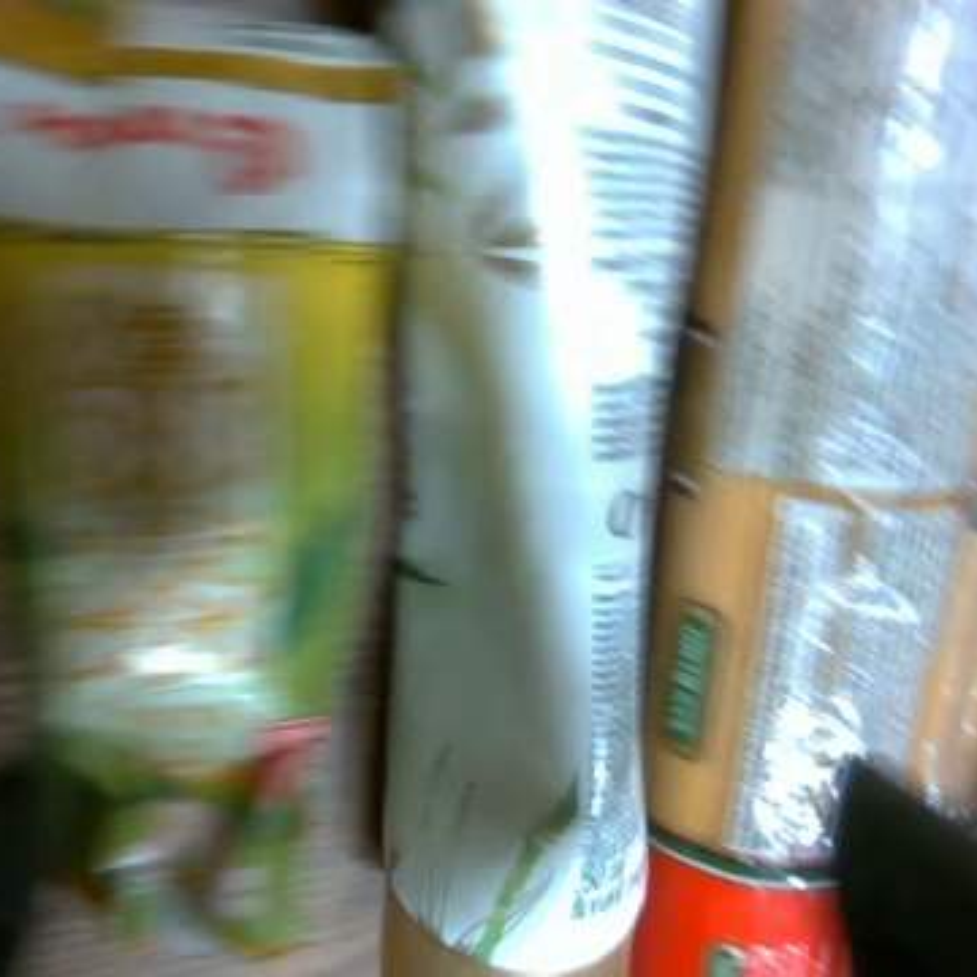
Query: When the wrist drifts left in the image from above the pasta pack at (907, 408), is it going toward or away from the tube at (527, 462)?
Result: toward
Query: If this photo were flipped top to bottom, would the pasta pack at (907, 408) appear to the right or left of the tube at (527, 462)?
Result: right
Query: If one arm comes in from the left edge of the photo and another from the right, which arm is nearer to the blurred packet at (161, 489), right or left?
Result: left
